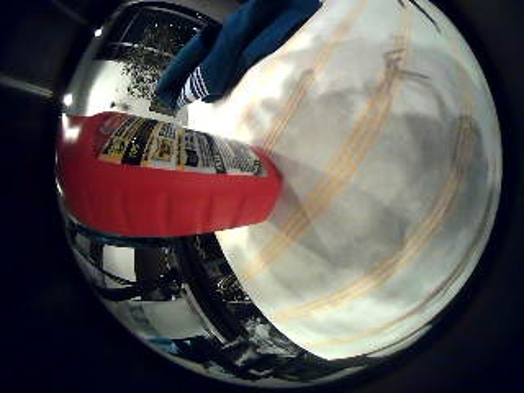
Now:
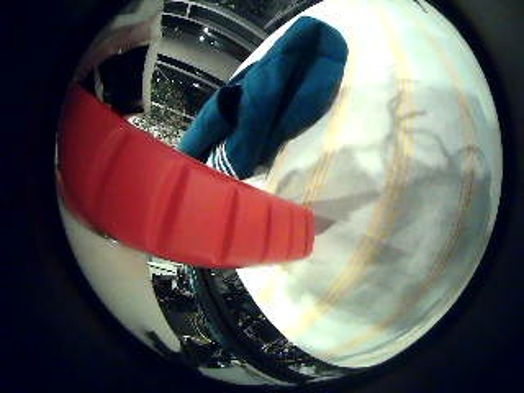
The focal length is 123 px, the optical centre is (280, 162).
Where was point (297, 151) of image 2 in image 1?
[254, 75]
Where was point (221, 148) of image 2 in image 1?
[198, 68]
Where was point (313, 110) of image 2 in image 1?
[271, 45]
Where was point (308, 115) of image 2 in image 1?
[267, 48]
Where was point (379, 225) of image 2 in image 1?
[286, 118]
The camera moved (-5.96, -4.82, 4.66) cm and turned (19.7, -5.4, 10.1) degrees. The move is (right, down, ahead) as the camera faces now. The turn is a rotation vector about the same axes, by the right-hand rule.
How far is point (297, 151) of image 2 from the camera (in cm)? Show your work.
In image 1: (254, 75)
Lens distortion: too large to triangulate
Depth ≈ 14.9 cm
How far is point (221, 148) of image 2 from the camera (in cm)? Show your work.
In image 1: (198, 68)
Lens distortion: too large to triangulate
Depth ≈ 13.7 cm
